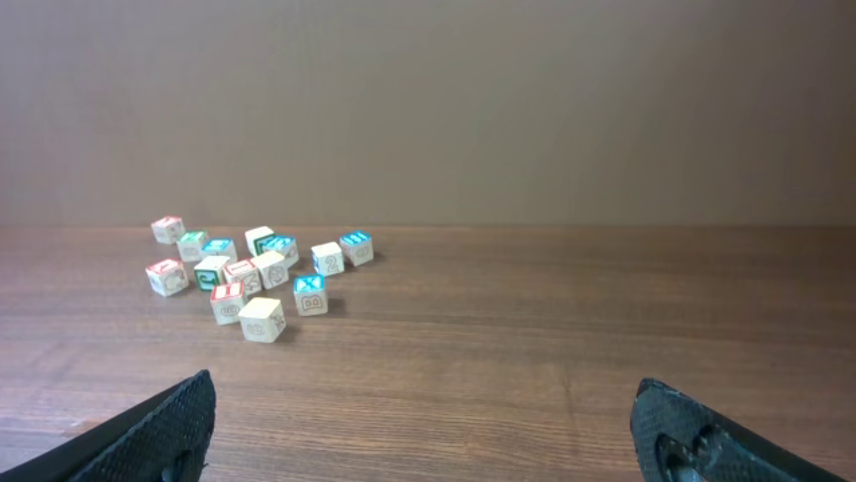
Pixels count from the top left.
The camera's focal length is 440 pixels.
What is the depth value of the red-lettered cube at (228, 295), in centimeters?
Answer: The estimated depth of the red-lettered cube at (228, 295) from the camera is 43.6 centimeters.
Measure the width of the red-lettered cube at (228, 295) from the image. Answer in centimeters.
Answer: Measured across, the red-lettered cube at (228, 295) comes to 3.3 centimeters.
